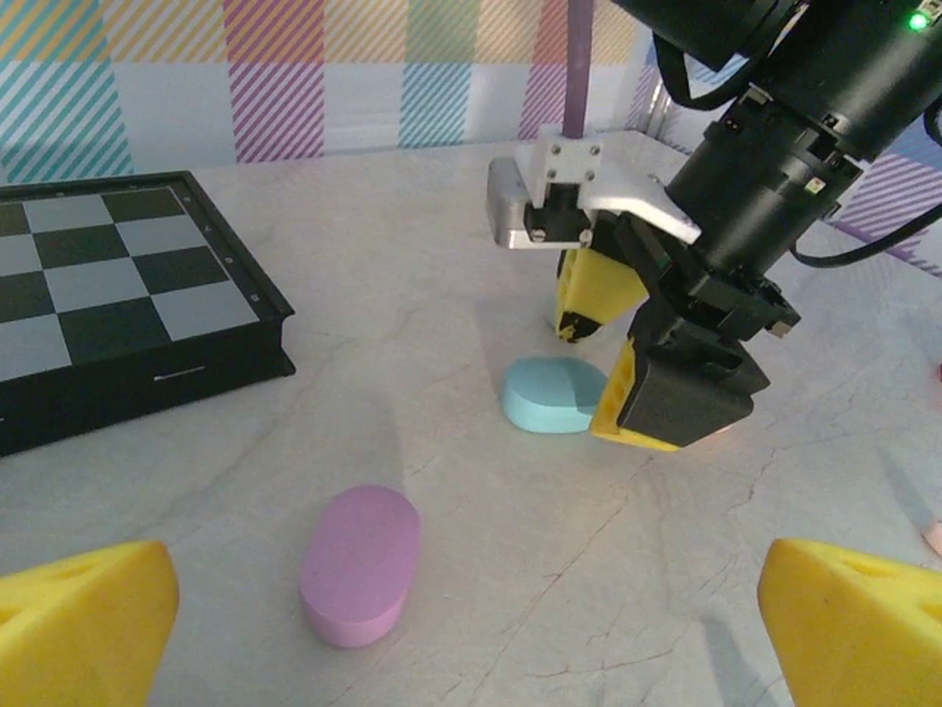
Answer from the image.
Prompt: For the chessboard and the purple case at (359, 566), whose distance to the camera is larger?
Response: The chessboard.

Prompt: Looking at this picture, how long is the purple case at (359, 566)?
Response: 6.0 cm.

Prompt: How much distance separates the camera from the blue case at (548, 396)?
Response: 30.0 cm.

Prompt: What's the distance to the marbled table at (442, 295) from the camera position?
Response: 40.2 cm.

